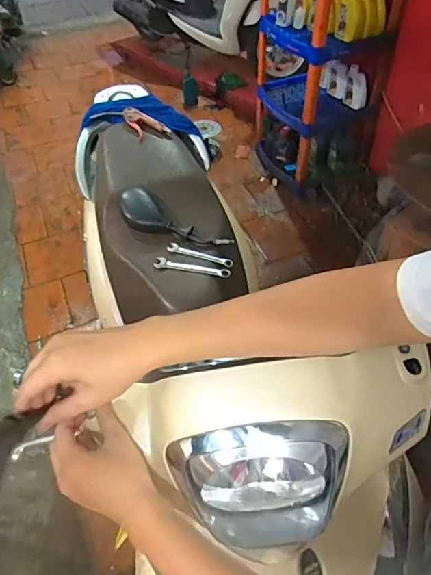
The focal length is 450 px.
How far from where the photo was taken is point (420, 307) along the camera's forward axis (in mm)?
400

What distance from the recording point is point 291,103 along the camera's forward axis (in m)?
2.358

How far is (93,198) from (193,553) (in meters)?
0.959

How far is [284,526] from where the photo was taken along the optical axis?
0.542m

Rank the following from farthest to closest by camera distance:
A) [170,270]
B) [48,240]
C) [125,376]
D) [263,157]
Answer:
[263,157] > [48,240] > [170,270] > [125,376]

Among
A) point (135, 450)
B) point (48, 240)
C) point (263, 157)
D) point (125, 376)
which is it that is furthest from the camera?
point (263, 157)

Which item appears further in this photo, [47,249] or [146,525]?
[47,249]

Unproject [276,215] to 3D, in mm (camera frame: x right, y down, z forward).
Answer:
(302, -367, 2260)

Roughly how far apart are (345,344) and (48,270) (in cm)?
185.3

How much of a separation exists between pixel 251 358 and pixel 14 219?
2184 mm

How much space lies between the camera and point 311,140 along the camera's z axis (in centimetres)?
214.2

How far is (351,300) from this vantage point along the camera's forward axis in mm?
431

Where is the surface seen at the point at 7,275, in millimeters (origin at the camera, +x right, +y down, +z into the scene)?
(-962, -58, 2044)

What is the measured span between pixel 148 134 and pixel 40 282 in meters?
1.069

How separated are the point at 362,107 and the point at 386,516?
6.590 ft

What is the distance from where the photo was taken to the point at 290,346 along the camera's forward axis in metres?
0.461

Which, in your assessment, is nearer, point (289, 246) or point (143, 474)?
point (143, 474)

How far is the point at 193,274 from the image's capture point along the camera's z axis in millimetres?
1007

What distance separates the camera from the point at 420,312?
40.1 centimetres

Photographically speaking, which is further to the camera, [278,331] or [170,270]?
[170,270]

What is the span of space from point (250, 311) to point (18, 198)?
92.34 inches

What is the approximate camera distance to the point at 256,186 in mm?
2421

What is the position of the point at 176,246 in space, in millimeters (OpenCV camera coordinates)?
(-91, -98, 1048)
